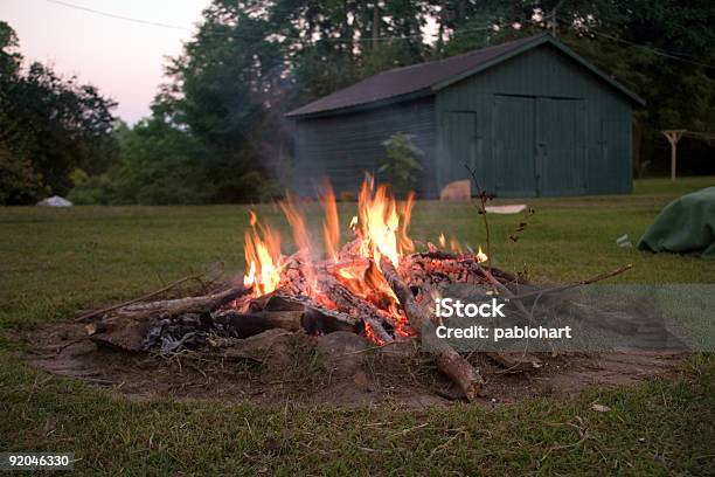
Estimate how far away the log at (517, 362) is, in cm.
387.9
